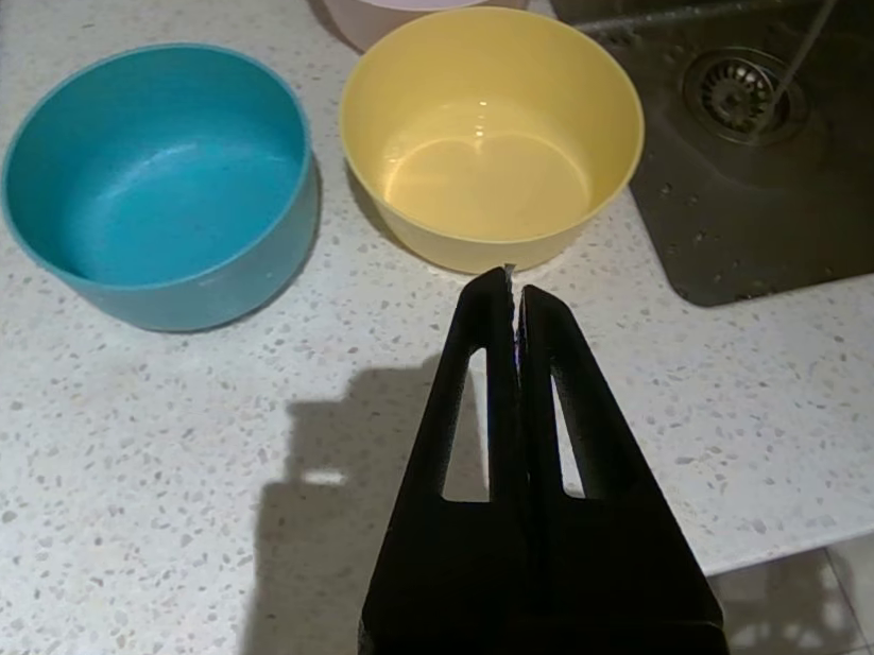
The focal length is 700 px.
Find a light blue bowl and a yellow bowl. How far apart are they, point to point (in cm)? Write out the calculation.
Light blue bowl: pixel (158, 185), depth ≈ 31.3 cm
Yellow bowl: pixel (489, 105), depth ≈ 33.6 cm
Gap across the image ≈ 15.8 cm
Depth gap = 33.6 - 31.3 = 2.3 cm
Total distance = √(gap across the image² + depth gap²) = √(15.8² + 2.3²) = 16.0 cm
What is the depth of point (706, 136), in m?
0.341
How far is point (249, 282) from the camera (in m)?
0.262
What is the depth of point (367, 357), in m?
0.289
